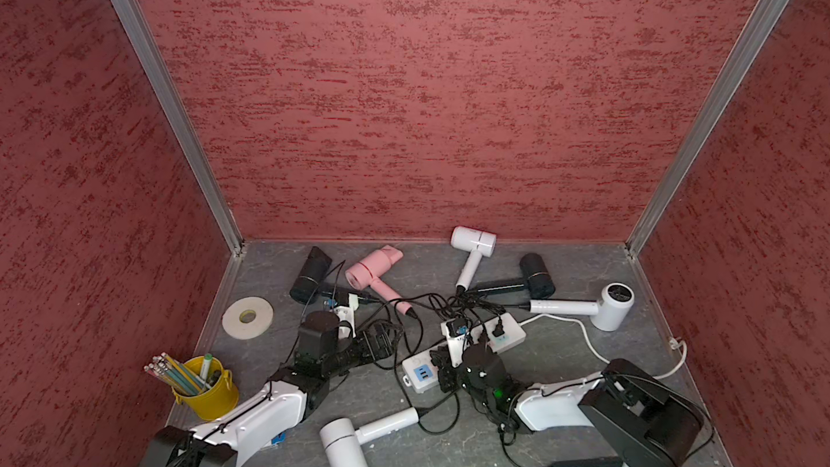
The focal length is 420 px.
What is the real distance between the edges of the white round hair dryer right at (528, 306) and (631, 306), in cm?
23.3
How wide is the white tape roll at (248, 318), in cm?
12.2
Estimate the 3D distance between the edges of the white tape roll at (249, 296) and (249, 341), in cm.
12.6
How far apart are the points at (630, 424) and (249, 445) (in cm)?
45.8
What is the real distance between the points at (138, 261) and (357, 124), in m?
0.546
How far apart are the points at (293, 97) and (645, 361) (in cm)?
101.7
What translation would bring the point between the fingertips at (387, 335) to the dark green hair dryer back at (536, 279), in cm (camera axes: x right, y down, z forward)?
37.3, -11.7, 21.2
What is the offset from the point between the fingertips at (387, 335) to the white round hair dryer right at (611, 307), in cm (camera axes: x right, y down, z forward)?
52.1, -5.1, 10.8
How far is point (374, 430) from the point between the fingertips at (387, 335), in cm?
19.3
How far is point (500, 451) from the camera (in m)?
0.861
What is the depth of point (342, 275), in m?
1.107
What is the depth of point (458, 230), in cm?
118.2
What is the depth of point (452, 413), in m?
0.908
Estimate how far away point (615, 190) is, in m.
1.119
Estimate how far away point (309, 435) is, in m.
0.862
